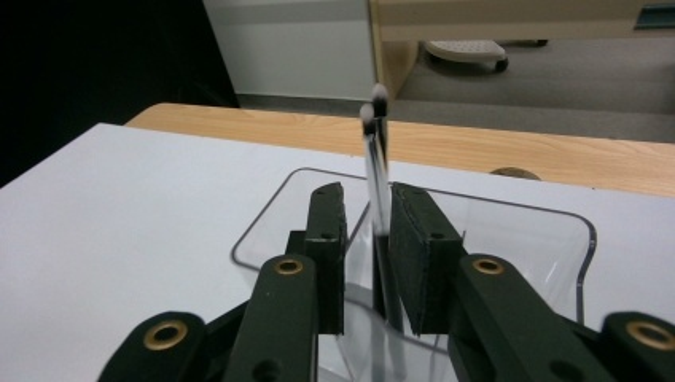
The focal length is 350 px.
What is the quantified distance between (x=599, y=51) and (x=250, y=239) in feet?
6.500

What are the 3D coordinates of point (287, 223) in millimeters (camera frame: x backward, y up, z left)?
(-290, -28, 41)

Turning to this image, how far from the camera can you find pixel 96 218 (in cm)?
34.0

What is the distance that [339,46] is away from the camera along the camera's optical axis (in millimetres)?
1371

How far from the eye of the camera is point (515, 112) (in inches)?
54.22

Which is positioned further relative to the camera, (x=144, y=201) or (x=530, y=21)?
(x=530, y=21)

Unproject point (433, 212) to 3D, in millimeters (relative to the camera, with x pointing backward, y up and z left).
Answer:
(-87, -5, -24)

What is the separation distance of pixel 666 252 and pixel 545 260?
7.1 centimetres

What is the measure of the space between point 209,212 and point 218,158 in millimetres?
85

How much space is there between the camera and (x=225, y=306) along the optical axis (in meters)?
0.242

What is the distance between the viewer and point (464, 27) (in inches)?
46.63

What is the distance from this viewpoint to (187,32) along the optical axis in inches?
54.05

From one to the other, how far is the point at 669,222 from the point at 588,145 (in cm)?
11.6

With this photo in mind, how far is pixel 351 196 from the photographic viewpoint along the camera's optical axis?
0.301 meters

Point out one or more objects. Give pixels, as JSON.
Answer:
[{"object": "clear acrylic holder", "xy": [263, 215]}]

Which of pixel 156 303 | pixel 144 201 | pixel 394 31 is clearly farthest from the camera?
pixel 394 31

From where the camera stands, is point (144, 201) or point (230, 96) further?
point (230, 96)

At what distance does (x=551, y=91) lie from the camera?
1.437m
